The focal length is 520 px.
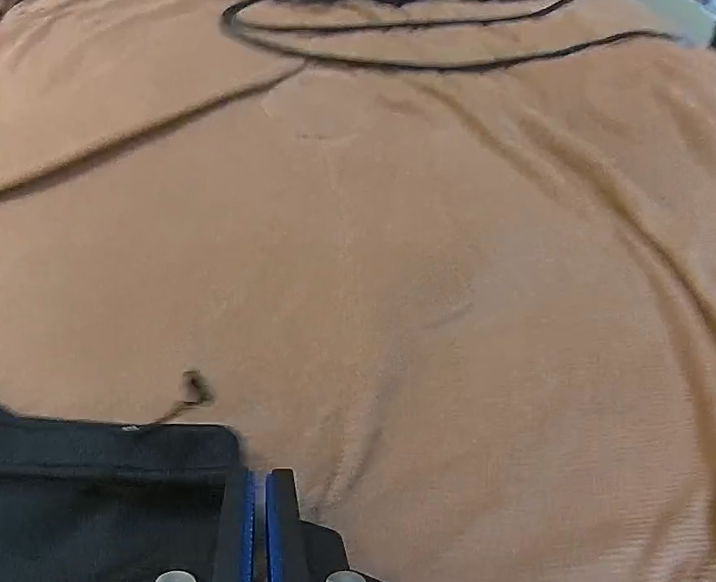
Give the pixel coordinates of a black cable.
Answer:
(390,13)

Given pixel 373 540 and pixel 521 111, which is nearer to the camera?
pixel 373 540

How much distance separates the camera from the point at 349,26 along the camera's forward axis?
292mm

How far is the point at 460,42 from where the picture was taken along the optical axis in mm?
287

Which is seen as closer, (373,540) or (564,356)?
(373,540)

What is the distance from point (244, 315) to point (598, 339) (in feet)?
0.399

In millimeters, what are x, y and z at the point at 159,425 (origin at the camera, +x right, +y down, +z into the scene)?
(-54, 36, 131)

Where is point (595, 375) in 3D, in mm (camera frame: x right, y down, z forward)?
(79, 25, 156)

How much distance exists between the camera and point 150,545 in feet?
0.364

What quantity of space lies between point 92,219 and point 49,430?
10.5 cm

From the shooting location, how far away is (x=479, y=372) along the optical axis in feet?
0.509

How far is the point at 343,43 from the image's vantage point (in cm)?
28.3

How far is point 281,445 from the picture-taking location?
137 millimetres

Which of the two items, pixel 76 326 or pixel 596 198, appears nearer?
pixel 76 326

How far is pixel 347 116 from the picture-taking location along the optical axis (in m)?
0.241

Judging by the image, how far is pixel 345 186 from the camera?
0.686ft

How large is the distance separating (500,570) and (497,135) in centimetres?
18.8

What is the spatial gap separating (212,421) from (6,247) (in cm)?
13.6
